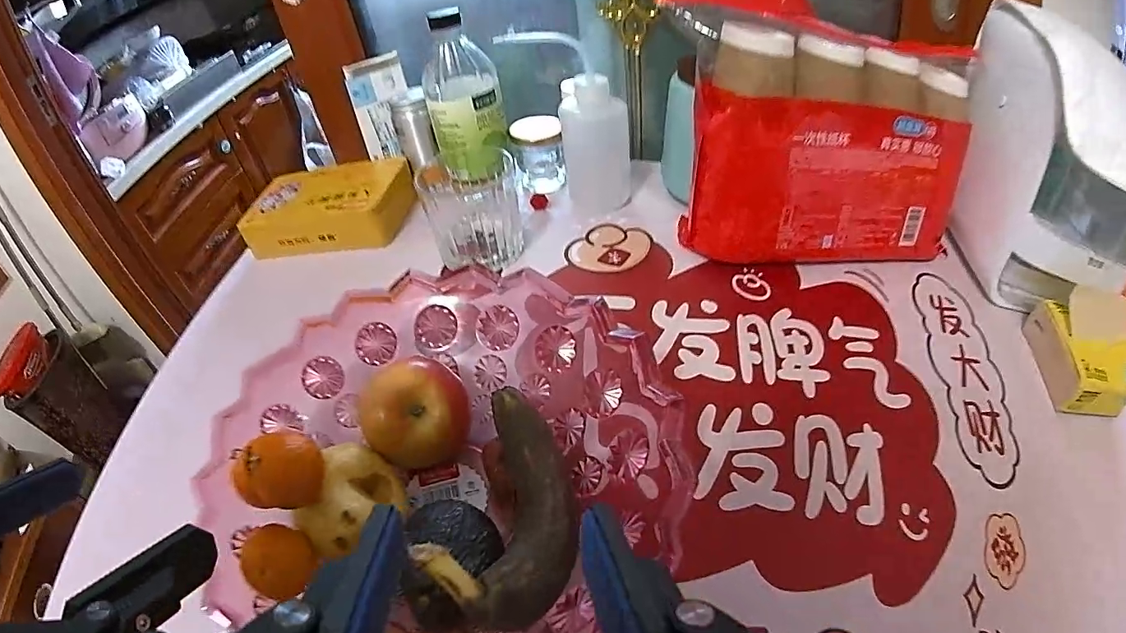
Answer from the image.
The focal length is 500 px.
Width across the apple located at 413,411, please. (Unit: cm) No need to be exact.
about 6 cm
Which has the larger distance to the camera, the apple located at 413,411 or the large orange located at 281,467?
the apple
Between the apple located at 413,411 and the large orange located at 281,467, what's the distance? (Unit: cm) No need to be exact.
about 8 cm
